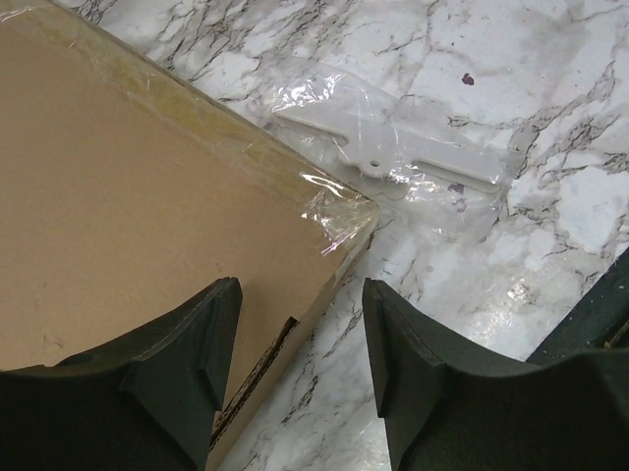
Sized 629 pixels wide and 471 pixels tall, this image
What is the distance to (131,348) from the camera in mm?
80

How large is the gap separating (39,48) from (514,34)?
29.2 cm

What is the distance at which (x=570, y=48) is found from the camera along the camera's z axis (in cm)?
25.9

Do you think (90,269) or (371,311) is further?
(90,269)

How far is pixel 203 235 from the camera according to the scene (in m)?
0.168

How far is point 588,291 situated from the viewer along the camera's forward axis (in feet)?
0.707

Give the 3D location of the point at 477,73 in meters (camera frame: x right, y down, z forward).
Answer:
(0.107, -0.112, 0.257)

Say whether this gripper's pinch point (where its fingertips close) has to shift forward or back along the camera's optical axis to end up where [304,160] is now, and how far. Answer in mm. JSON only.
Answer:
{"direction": "forward", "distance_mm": 28}

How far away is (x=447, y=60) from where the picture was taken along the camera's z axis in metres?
0.260

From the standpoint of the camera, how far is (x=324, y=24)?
0.895 feet

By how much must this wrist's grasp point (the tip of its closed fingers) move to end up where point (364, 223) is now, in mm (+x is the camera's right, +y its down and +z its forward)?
(27, -26, 17)

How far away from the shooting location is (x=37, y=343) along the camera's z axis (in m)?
0.159

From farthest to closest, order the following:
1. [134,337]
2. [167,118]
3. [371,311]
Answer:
[167,118], [371,311], [134,337]

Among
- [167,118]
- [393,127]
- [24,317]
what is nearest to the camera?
[24,317]

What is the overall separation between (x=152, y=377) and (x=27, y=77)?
0.664 ft

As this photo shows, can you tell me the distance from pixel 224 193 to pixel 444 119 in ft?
0.511

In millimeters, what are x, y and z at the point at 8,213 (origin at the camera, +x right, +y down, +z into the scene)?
(-143, -12, 176)

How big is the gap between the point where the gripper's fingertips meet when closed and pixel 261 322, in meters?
0.023

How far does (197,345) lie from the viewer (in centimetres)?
9.9

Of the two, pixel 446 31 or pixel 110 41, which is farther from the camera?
pixel 446 31

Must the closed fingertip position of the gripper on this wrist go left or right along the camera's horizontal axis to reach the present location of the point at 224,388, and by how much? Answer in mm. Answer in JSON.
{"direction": "left", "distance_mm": 25}

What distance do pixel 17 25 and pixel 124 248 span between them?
14.5 centimetres

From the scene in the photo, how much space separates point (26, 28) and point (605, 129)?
1.125 ft

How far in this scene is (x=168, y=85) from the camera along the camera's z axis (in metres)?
0.191

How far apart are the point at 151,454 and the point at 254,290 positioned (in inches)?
3.51

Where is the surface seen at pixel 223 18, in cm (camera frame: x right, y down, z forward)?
(-6.9, -16.2, 27.8)

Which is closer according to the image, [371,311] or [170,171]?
[371,311]
